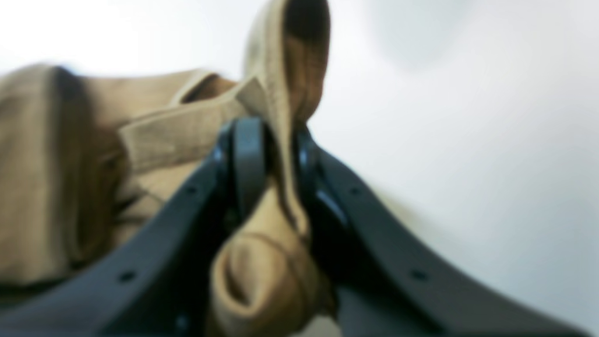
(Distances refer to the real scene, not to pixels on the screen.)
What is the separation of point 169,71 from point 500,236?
264mm

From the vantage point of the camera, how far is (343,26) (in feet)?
0.782

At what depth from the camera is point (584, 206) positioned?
0.850 ft

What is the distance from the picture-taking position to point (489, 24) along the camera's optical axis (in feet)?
0.856

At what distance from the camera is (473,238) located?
0.787 feet

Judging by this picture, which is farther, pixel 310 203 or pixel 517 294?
pixel 517 294

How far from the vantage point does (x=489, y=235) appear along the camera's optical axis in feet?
0.795

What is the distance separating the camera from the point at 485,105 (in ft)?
0.829

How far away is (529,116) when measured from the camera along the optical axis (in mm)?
259

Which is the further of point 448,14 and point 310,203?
point 448,14

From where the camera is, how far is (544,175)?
0.256m

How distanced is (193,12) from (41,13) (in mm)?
101

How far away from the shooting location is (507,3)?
0.266m

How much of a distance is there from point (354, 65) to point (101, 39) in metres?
0.177

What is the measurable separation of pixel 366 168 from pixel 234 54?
0.123 meters

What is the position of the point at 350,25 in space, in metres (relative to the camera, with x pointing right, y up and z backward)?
(0.037, 0.106, -0.239)

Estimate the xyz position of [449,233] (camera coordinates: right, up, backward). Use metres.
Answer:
(0.106, -0.046, -0.237)

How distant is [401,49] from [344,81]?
5.2cm

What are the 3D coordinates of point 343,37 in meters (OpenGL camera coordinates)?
(0.032, 0.096, -0.237)

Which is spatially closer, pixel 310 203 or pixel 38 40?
pixel 310 203

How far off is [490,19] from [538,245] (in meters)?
0.177
